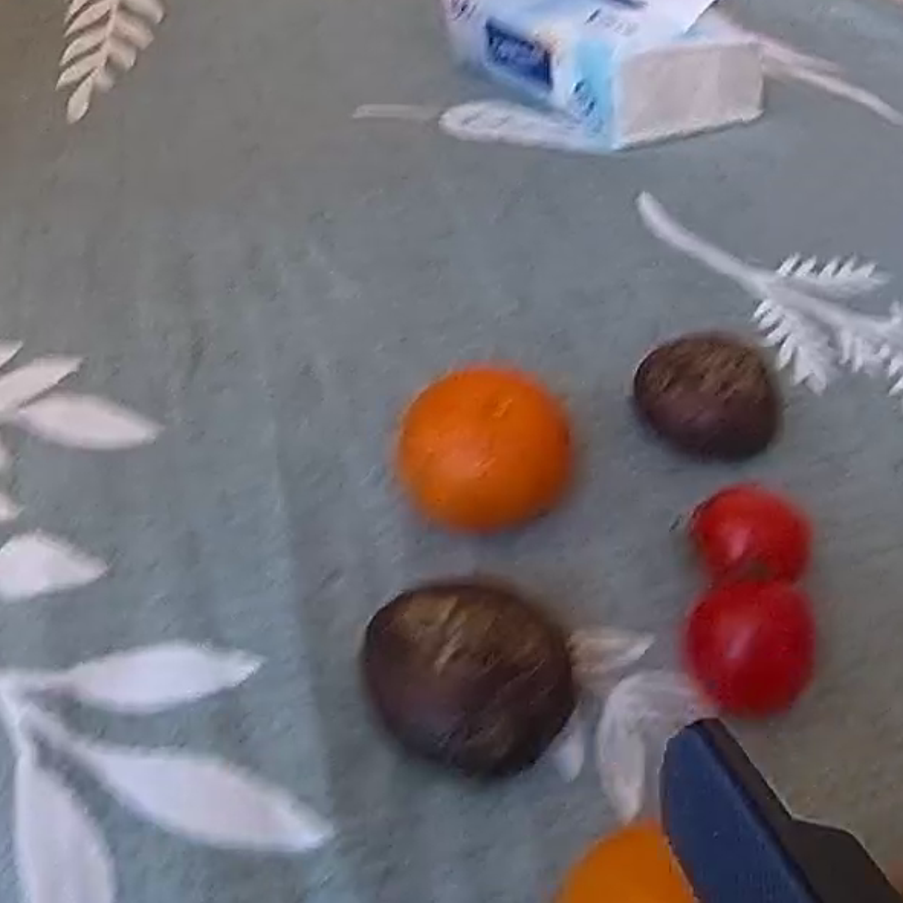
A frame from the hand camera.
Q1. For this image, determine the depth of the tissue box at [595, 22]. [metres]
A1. The tissue box at [595, 22] sits about 0.342 metres away.

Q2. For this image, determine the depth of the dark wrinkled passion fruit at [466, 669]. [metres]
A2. The dark wrinkled passion fruit at [466, 669] sits about 0.168 metres away.

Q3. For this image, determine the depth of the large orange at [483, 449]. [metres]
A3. The large orange at [483, 449] sits about 0.203 metres away.

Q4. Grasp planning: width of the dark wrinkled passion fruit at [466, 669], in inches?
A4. 1.6 inches wide.

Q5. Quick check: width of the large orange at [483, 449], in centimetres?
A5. Probably around 4.0 centimetres.

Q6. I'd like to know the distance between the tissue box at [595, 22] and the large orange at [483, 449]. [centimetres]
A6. Estimated: 24.0 centimetres.

